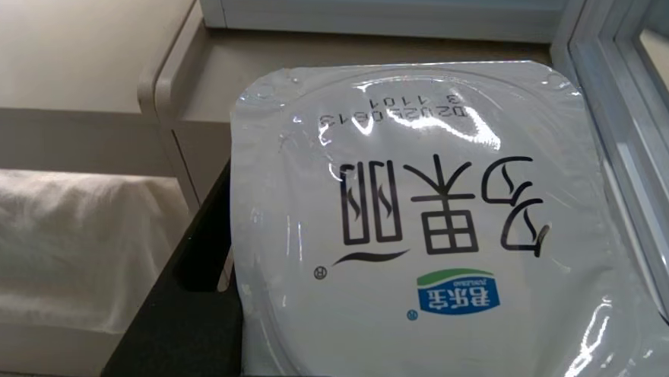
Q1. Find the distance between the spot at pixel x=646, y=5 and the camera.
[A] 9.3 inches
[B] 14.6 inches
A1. [B]

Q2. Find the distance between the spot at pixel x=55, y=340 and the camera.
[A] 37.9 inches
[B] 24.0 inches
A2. [A]

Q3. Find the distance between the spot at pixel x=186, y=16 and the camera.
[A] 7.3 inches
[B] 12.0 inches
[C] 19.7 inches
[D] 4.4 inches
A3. [C]

